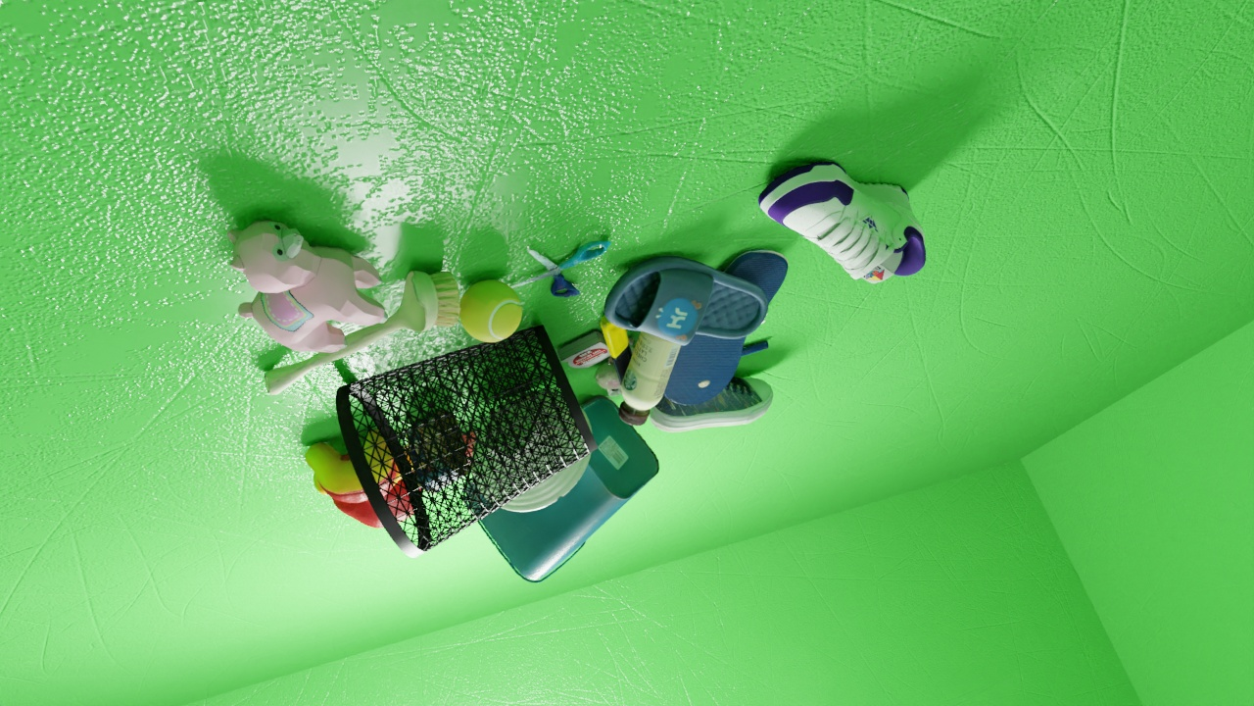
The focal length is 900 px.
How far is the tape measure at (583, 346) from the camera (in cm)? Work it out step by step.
Edge pixels: (561, 363), (604, 341)
Real size across the view ≈ 6.3 cm
Apparent size = √((604 - 561)² + (363 - 341)²) = 48 px
Depth = focal length · real size / apparent size = 900 · 6.3 / 48 = 118.1 cm
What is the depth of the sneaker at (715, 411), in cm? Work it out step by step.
Edge pixels: (654, 425), (771, 389)
Real size across the view ≈ 19.5 cm
Apparent size = √((771 - 654)² + (425 - 389)²) = 122 px
Depth = focal length · real size / apparent size = 900 · 19.5 / 122 = 143.9 cm
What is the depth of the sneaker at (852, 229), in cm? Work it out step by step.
Edge pixels: (789, 170), (922, 267)
Real size across the view ≈ 18.0 cm
Apparent size = √((922 - 789)² + (267 - 170)²) = 165 px
Depth = focal length · real size / apparent size = 900 · 18.0 / 165 = 98.2 cm
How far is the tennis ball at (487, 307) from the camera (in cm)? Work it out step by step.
Edge pixels: (459, 311), (523, 311)
Real size across the view ≈ 6.6 cm
Apparent size = 523 - 459 = 64 px
Depth = focal length · real size / apparent size = 900 · 6.6 / 64 = 92.8 cm
